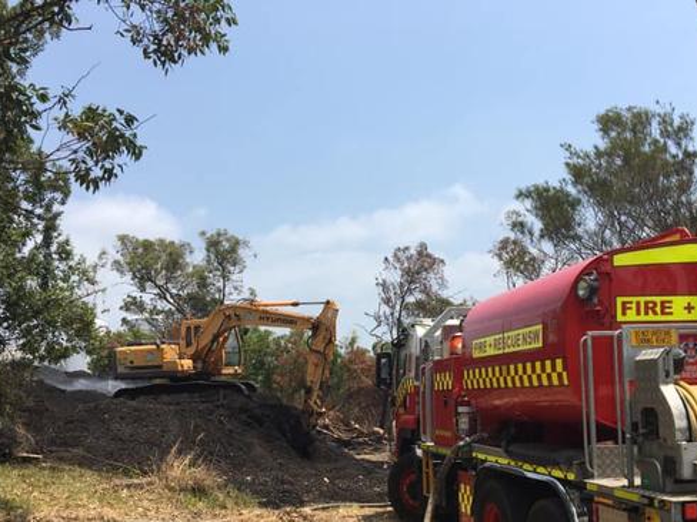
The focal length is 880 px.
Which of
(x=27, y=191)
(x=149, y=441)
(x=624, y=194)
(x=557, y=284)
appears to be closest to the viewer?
(x=557, y=284)

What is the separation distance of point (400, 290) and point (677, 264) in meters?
29.7

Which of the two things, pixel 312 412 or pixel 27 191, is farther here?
pixel 312 412

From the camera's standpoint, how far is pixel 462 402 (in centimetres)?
954

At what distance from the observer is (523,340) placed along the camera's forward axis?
7.75 m

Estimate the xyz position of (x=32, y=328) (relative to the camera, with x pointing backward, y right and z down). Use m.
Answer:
(-16.33, -5.80, 1.25)

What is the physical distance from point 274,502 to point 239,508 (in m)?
0.88

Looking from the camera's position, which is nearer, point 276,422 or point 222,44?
point 222,44

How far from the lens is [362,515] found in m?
13.7

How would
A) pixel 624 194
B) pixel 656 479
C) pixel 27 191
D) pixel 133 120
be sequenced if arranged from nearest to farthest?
pixel 656 479 → pixel 133 120 → pixel 27 191 → pixel 624 194

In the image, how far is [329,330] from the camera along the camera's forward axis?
77.2 ft

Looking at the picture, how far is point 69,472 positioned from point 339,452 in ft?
28.2

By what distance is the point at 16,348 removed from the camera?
1641 cm

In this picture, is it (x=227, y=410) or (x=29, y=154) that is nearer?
(x=29, y=154)

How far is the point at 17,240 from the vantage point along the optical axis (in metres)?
16.0

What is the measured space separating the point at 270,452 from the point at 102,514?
7237 mm

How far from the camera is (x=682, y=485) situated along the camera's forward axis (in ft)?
18.4

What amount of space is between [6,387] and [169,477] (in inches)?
160

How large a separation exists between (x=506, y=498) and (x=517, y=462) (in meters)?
0.38

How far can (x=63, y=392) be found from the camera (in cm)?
2377

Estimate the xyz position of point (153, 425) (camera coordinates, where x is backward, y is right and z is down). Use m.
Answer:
(-18.88, -4.15, 3.52)

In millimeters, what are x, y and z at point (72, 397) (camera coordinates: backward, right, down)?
(-23428, -7281, 3598)

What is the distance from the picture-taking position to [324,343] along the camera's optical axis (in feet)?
77.3
